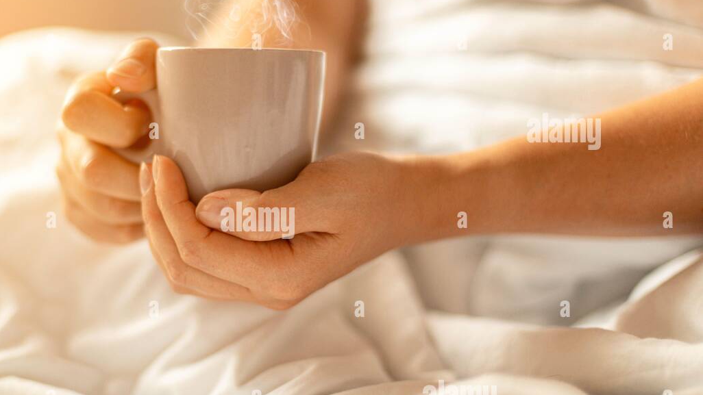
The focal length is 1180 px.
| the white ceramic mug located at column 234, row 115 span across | 2.8 in. |
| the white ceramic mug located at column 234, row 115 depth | 23.7 in. |
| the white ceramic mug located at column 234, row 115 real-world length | 4.3 in. |
